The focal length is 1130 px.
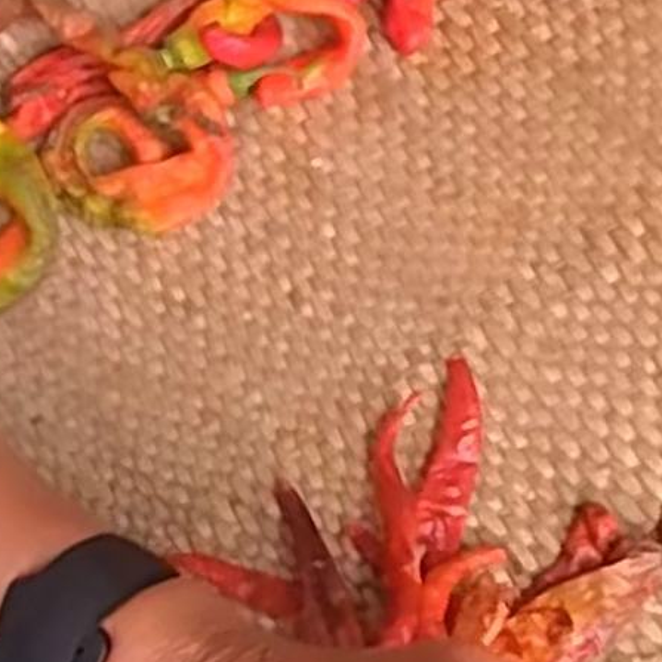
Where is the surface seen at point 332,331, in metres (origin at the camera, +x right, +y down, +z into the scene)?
(0.000, 0.000, 0.485)

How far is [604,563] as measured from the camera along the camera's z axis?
438 mm

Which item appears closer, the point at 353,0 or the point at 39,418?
the point at 39,418

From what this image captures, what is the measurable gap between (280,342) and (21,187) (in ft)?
0.432

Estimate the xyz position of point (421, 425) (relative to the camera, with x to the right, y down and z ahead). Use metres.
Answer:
(0.036, 0.038, 0.468)

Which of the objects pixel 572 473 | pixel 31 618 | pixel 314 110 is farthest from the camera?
pixel 314 110

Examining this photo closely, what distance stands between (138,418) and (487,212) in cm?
17.8

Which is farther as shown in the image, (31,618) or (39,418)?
(39,418)

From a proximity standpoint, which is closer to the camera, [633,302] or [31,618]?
[31,618]

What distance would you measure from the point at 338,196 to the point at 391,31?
0.283 feet

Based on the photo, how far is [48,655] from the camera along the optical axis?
1.012ft

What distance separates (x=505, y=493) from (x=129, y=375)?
16.2cm

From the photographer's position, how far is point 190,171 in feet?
1.625

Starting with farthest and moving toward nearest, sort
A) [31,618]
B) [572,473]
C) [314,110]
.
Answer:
[314,110], [572,473], [31,618]

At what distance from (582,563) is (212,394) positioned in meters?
0.160

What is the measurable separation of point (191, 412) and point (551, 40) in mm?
248

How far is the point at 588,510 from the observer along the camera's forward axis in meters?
0.450

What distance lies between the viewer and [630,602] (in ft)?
1.428

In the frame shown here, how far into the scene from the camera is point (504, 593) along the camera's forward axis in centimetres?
42.5

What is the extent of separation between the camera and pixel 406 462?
1.522ft

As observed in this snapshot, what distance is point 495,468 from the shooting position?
462 mm

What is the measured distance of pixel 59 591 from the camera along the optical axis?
12.35 inches

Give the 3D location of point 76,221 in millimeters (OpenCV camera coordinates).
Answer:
(-114, -49, 498)
